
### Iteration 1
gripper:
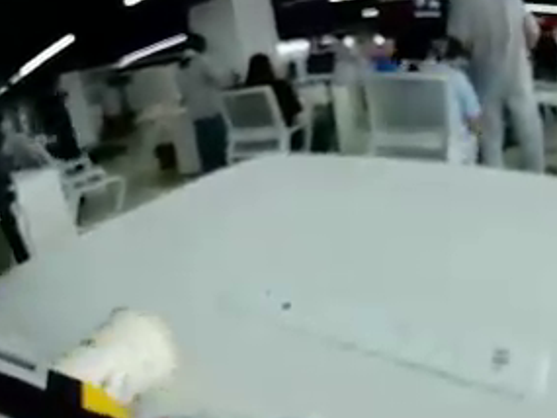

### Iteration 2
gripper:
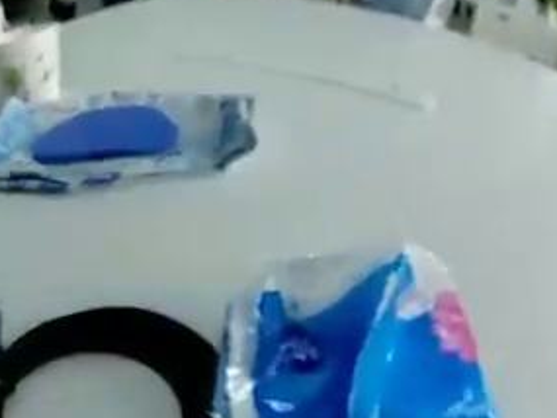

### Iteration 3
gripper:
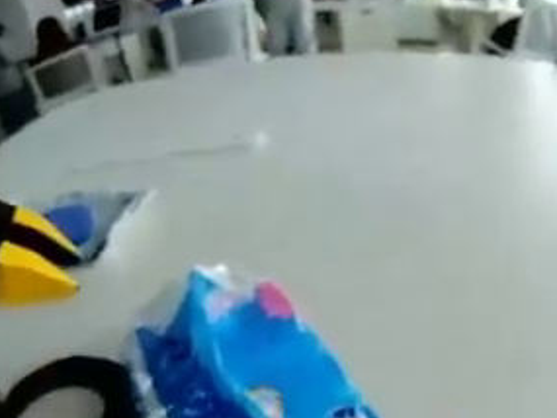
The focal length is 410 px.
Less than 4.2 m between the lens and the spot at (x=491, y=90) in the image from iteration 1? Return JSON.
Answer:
{"answer": true}

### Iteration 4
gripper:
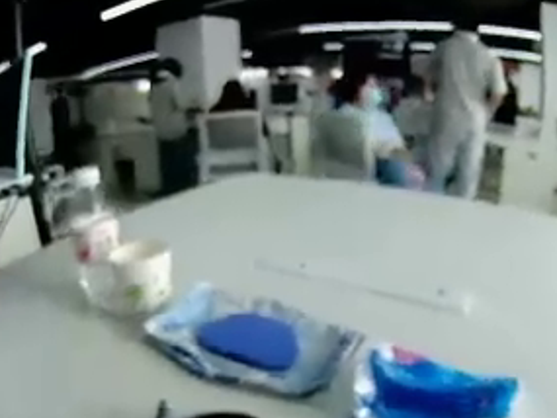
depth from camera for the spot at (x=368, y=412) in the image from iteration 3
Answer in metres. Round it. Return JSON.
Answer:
{"answer_m": 0.2}
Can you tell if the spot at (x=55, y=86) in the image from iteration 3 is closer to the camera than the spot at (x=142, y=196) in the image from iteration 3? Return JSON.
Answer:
{"answer": false}
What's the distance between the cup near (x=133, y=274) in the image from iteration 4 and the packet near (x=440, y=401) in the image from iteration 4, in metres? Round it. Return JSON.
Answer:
{"answer_m": 0.3}
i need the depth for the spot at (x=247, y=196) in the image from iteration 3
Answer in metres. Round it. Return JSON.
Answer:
{"answer_m": 0.4}
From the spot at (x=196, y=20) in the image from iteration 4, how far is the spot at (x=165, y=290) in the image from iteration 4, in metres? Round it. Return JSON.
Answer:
{"answer_m": 5.5}
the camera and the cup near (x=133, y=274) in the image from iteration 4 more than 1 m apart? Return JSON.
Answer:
{"answer": false}
